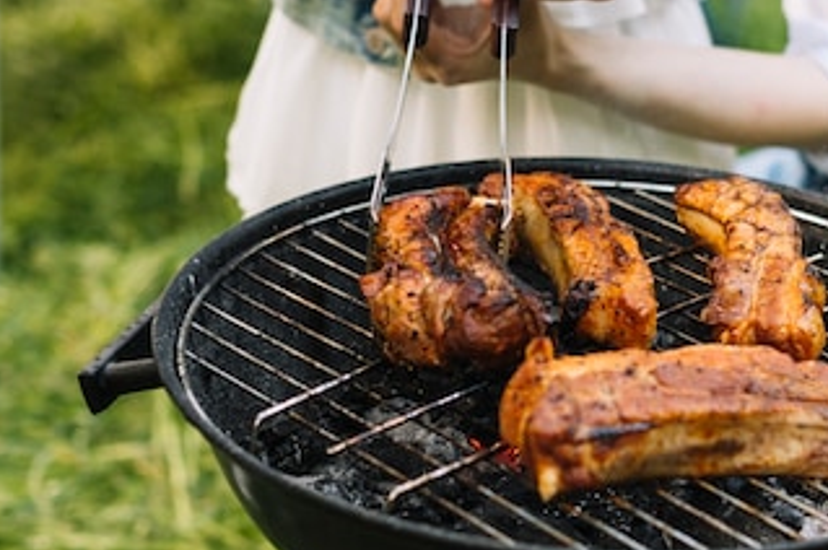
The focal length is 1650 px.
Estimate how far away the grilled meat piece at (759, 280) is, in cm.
197.9
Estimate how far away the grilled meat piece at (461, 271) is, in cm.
183.6
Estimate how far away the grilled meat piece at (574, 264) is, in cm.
195.0
